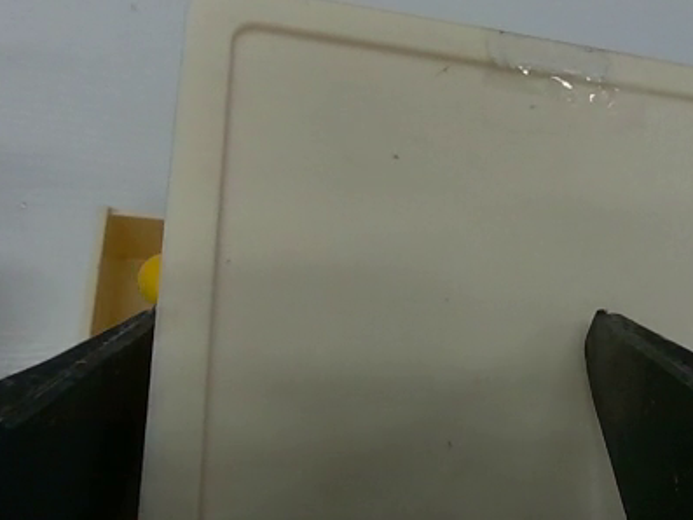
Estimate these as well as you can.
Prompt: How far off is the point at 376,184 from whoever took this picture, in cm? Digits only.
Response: 13.3

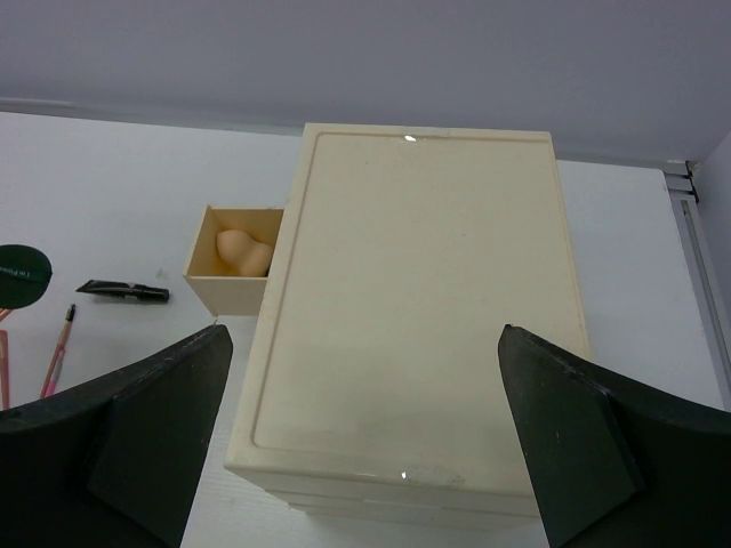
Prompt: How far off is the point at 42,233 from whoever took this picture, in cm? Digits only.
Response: 57.9

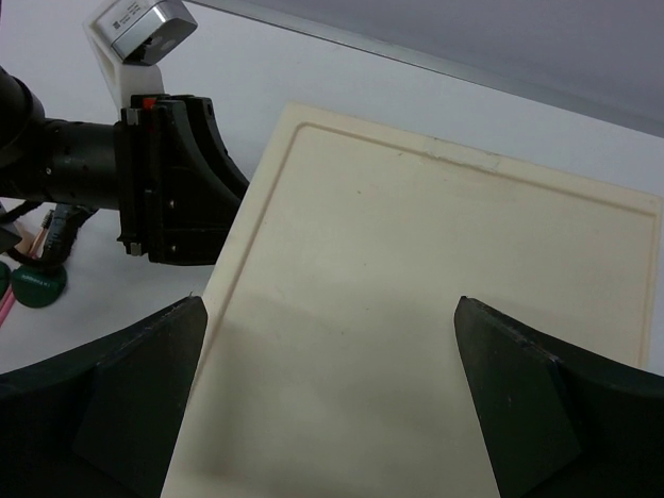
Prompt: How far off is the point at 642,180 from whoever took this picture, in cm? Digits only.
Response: 43.0

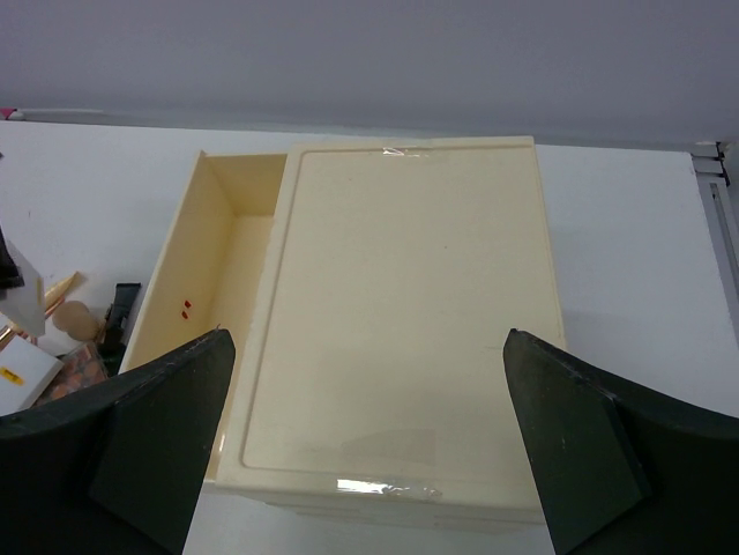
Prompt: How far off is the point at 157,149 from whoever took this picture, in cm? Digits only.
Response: 69.5

